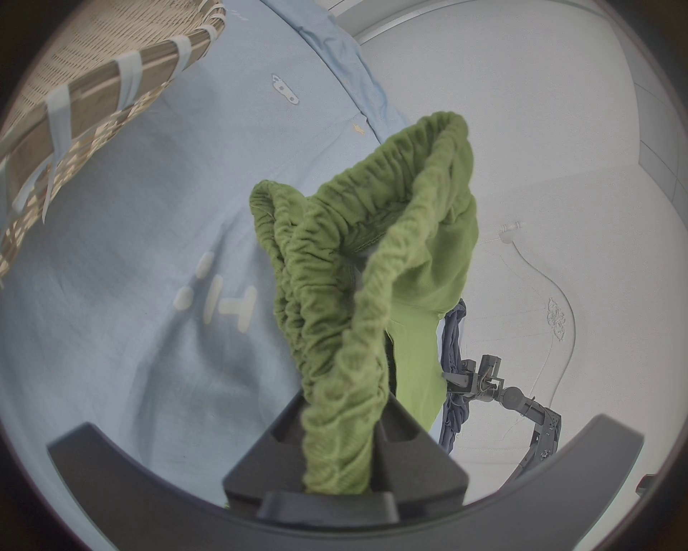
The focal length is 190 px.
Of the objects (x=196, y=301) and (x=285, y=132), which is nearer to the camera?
(x=196, y=301)

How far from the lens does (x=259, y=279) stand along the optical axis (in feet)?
0.376

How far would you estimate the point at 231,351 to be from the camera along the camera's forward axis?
9.1 centimetres

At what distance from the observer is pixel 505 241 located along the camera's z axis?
3.262 ft

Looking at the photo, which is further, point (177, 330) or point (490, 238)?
point (490, 238)

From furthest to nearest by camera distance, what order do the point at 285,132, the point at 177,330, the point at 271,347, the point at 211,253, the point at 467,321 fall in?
the point at 467,321 → the point at 285,132 → the point at 271,347 → the point at 211,253 → the point at 177,330

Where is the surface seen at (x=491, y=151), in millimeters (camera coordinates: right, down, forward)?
(1176, -984, 1053)

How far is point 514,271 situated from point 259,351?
4.326ft

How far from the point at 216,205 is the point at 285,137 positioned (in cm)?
11.1

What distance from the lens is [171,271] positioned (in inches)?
2.87

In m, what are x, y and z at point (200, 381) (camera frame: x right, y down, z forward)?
(-0.074, 0.055, 0.074)

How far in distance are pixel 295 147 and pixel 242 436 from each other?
0.241m

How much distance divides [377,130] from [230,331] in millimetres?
532

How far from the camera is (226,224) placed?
10.1cm

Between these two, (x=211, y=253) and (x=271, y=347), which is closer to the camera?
(x=211, y=253)

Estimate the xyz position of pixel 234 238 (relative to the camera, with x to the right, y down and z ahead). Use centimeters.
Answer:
(-6.7, -2.4, 10.5)

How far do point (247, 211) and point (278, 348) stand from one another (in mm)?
94

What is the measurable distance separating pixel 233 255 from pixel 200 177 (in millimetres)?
55

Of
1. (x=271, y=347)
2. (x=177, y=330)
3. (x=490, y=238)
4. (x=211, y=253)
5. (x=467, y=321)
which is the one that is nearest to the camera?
(x=177, y=330)

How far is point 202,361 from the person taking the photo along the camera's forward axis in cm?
7.7

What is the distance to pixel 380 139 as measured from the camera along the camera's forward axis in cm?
41.4

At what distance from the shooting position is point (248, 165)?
0.387 feet

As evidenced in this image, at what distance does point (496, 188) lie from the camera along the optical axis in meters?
1.277
